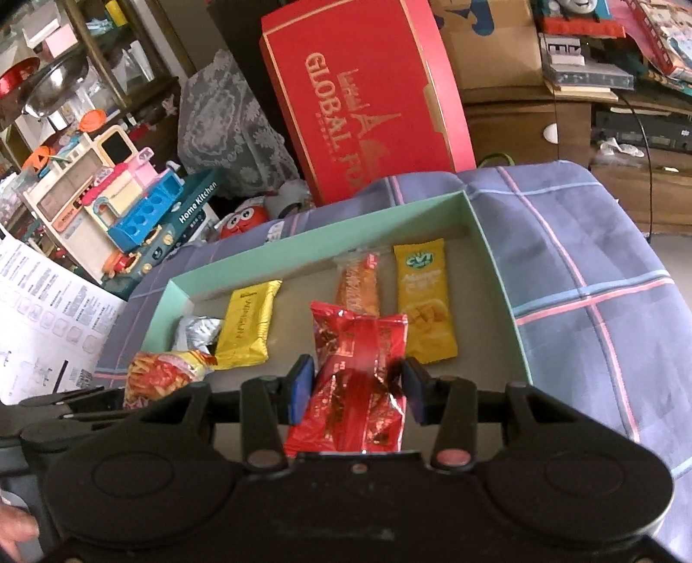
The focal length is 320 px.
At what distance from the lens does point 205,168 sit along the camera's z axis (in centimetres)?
103.1

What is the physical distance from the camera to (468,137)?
526 millimetres

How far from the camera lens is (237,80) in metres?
0.833

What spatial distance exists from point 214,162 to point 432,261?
0.995 m

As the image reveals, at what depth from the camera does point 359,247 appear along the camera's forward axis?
0.334m

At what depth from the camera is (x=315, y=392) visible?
12.6 cm

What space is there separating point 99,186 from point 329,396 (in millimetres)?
998

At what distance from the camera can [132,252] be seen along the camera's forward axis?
76.5 cm

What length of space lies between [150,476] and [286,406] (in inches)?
2.12

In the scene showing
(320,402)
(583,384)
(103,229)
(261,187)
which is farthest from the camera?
(261,187)

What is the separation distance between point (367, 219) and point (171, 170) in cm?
91.6

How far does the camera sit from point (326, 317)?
142mm

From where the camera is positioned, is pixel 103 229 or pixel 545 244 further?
pixel 103 229

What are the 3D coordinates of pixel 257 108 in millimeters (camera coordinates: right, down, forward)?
(-289, -515, 802)

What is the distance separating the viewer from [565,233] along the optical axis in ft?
0.921

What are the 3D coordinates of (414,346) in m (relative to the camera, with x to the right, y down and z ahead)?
(0.045, 0.048, 0.248)

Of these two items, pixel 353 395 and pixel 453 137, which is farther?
pixel 453 137
